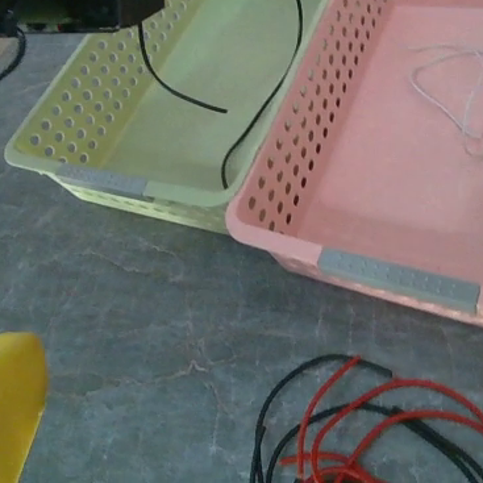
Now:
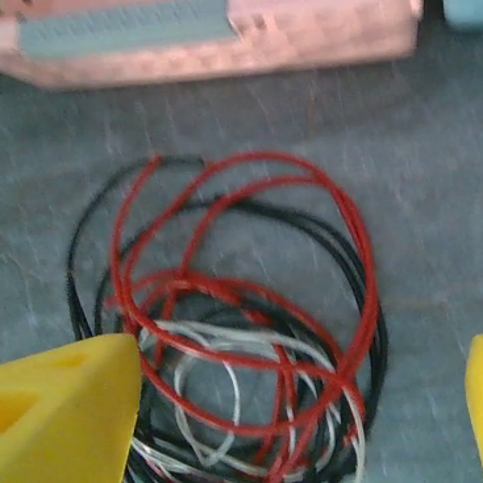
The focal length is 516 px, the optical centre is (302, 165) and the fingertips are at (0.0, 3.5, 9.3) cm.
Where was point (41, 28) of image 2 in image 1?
[339, 258]
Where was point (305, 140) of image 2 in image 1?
[480, 390]
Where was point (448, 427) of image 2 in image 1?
out of view
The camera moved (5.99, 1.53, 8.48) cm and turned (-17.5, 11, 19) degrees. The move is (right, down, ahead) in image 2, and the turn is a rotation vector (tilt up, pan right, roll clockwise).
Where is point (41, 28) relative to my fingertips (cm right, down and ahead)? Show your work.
Same point in image 1: (339, 258)
Lens distortion: small
Corrected for the turn = (339, 258) rotated by (17.5, -11, -19) degrees = (243, 101)
Shift in x = 243 - 41 = 202 px
Pixels from centre = 243 - 302 = -59 px
Depth = (focal length · move right - pixels from centre · move ahead) / shift = (516 · 5.99 - (-59) · 8.48) / 202 = (3090.84 - (-500.32)) / 202 = 3591.16 / 202 = 17.8 cm
Right of the camera = (x - centre x) · depth / focal length = (41 - 302) · 17.8 / 516 = -9.0 cm
Down from the camera = (y - centre y) · depth / focal length = (28 - 165) · 17.8 / 516 = -4.7 cm
From the fingertips = (right, down, depth) - fingertips = (-9.0, -4.7, 17.8) - (0.0, 3.5, 9.3) = (-9.0, -8.2, 8.5) cm
Between the fingers? no
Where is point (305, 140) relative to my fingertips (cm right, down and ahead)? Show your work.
Same point in image 1: (480, 390)
Lens distortion: small
Corrected for the turn = (480, 390) rotated by (17.5, -11, -19) degrees = (400, 170)
Shift in x = 400 - 305 = 95 px
Pixels from centre = 400 - 302 = 98 px
Depth = (focal length · move right - pixels from centre · move ahead) / shift = (516 · 5.99 - 98 · 8.48) / 95 = (3090.84 - 831.04) / 95 = 2259.8 / 95 = 23.8 cm
Right of the camera = (x - centre x) · depth / focal length = (305 - 302) · 23.8 / 516 = 0.1 cm
Down from the camera = (y - centre y) · depth / focal length = (140 - 165) · 23.8 / 516 = -1.2 cm
From the fingertips = (right, down, depth) - fingertips = (0.1, -1.2, 23.8) - (0.0, 3.5, 9.3) = (0.1, -4.7, 14.5) cm
Between the fingers? no
